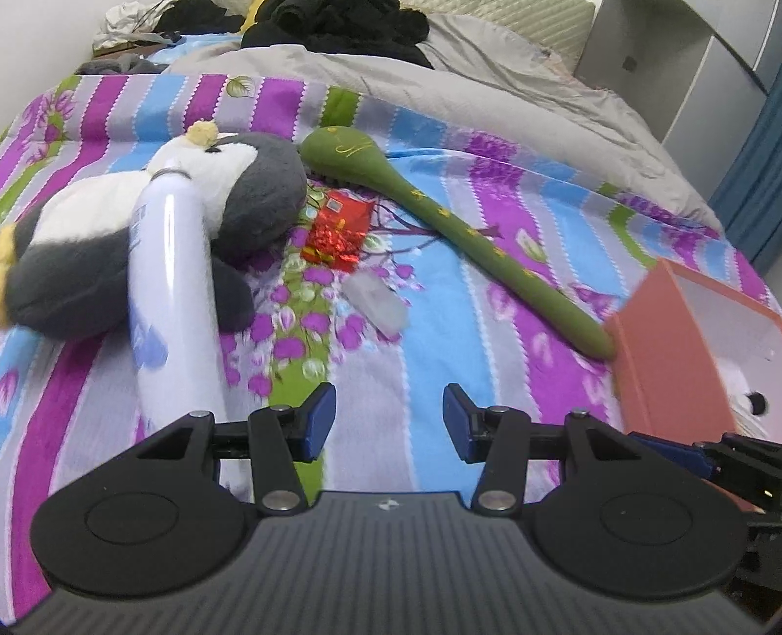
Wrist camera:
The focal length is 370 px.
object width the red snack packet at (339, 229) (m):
0.056
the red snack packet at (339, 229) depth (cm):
35.7
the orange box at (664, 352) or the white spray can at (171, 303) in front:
white spray can
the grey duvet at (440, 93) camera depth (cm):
49.7
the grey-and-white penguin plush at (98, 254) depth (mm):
188
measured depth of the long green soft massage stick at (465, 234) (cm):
37.8
